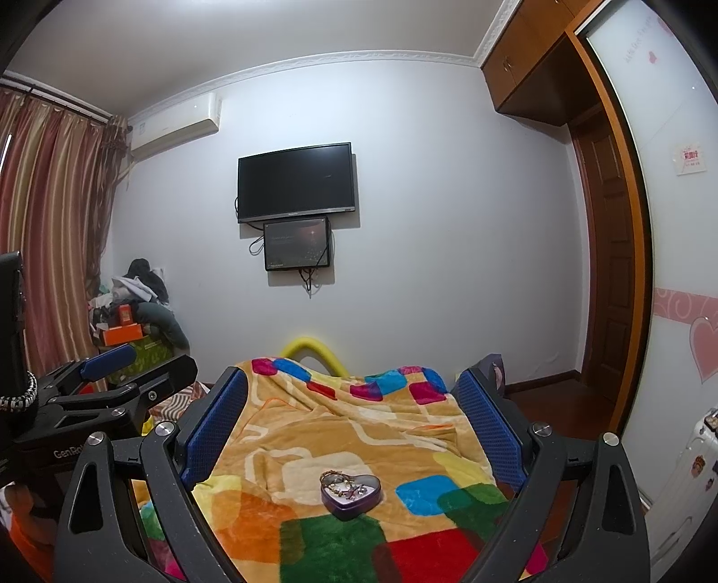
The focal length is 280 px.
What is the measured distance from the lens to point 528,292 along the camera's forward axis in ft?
5.24

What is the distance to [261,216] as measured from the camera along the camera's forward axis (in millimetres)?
1553

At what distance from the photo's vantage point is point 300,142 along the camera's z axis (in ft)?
5.12

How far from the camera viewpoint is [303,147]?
149.4 cm

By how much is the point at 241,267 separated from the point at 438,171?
4.527 feet

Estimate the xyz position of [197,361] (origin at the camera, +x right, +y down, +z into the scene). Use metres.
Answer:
(-1.111, 0.470, 1.762)

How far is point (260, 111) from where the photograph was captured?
60.76 inches

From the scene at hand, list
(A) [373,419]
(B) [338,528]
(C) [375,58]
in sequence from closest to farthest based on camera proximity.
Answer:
1. (B) [338,528]
2. (A) [373,419]
3. (C) [375,58]

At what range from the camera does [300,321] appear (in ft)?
5.54

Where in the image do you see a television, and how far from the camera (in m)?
(296, 182), 1.520 m

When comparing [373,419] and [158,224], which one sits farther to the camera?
[158,224]

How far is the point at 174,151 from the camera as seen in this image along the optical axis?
62.91 inches

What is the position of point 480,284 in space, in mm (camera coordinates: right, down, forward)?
(819, -78, 1607)

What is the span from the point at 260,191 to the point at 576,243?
7.368 feet

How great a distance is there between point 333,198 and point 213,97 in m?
1.24

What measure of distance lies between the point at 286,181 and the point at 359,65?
1063 mm

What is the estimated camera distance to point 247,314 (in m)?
1.70

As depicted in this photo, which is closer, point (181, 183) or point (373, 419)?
point (373, 419)
